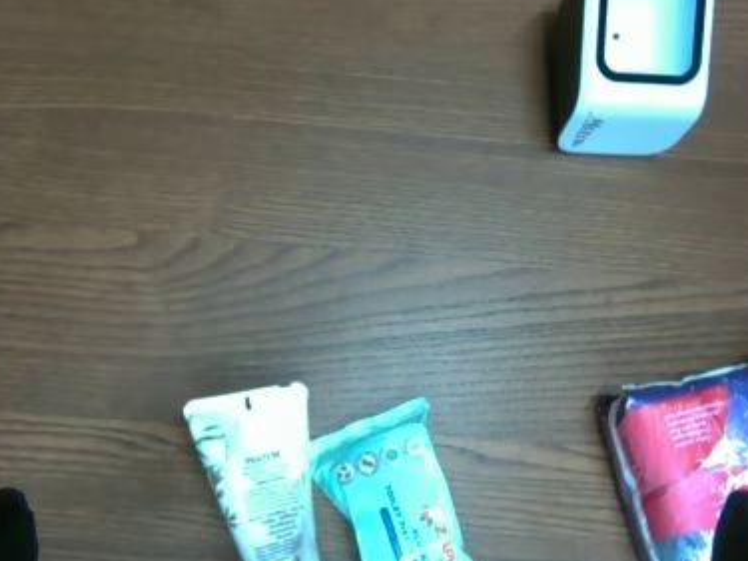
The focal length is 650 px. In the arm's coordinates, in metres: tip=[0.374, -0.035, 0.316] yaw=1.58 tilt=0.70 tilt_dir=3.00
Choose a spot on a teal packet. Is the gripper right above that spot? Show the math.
Teal packet: pixel (375, 468)
Where the gripper would land: (299, 472)
Error right in the image: about 0.045 m
Error up in the image: about 0.004 m
Image right, in the arm's axes = (cos(yaw), sin(yaw)) = (cos(1.58), sin(1.58)) = (-0.009, 1.000)
Image up, in the arm's axes = (-sin(yaw), cos(yaw)) = (-1.000, -0.009)
Move = error right * image right + error up * image up = 0.045 * (-0.009, 1.000) + 0.004 * (-1.000, -0.009) = (-0.004, 0.045) m
Goal = tip + move = (0.374, -0.035) + (-0.004, 0.045) = (0.370, 0.010) m
Length of the move = sqrt((-0.004)^2 + 0.045^2) = 0.045 m
Lined up (within 0.02 m)? 0.045 >= 0.02, so no
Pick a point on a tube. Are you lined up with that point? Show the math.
Tube: pixel (248, 426)
Where the gripper would land: (299, 472)
Error right in the image: about -0.031 m
Error up in the image: about 0.027 m
Image right, in the arm's axes = (cos(yaw), sin(yaw)) = (cos(1.58), sin(1.58)) = (-0.009, 1.000)
Image up, in the arm's axes = (-sin(yaw), cos(yaw)) = (-1.000, -0.009)
Move = error right * image right + error up * image up = -0.031 * (-0.009, 1.000) + 0.027 * (-1.000, -0.009) = (-0.027, -0.031) m
Goal = tip + move = (0.374, -0.035) + (-0.027, -0.031) = (0.347, -0.066) m
Length of the move = sqrt((-0.027)^2 + (-0.031)^2) = 0.041 m
Lined up (within 0.02 m)? 0.041 >= 0.02, so no
